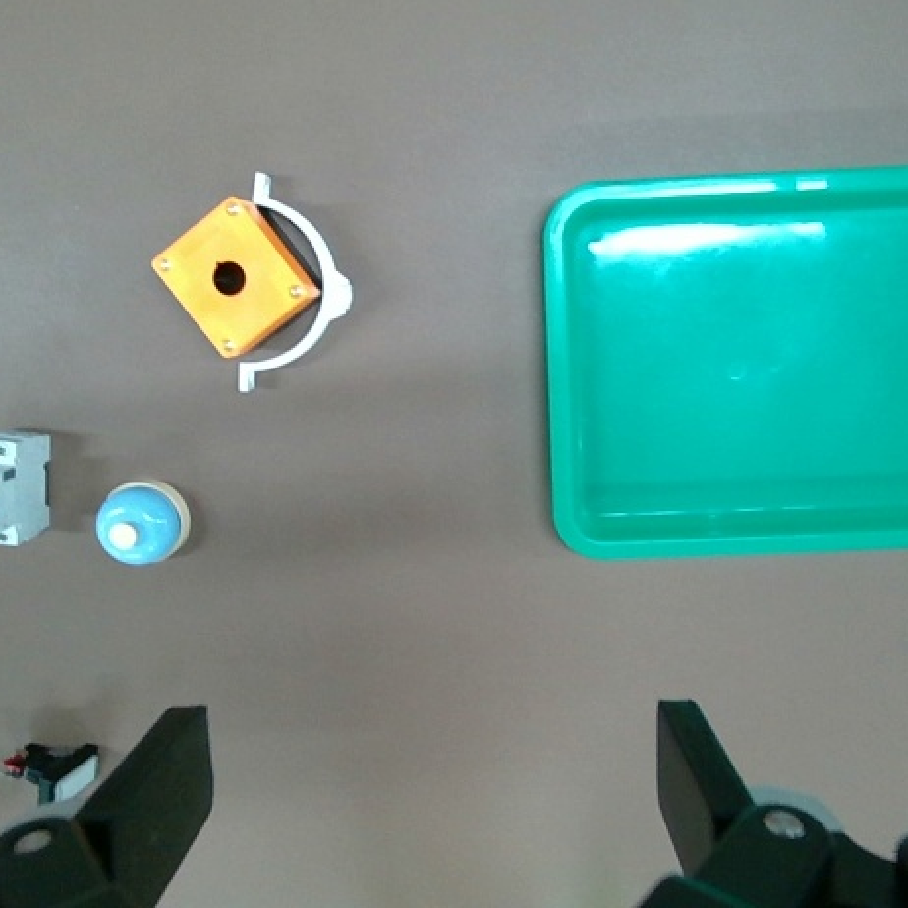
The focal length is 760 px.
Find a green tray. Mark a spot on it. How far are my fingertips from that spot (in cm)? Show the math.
Where the fingertips would meet: pixel (434, 716), depth ≈ 16.4 cm
Green tray: pixel (791, 356), depth ≈ 54.3 cm
Forward = object depth − fingertip depth = 54.3 − 16.4 = 37.9 cm
Right of the fingertips ≈ 23.0 cm
Down from the fingertips ≈ -11.9 cm
Total distance = √(forward² + right² + down²) = √(37.9² + 23.0² + (-11.9)²) = 45.9 cm
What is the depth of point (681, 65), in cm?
50.7
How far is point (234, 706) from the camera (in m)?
0.612
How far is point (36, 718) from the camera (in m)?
0.620
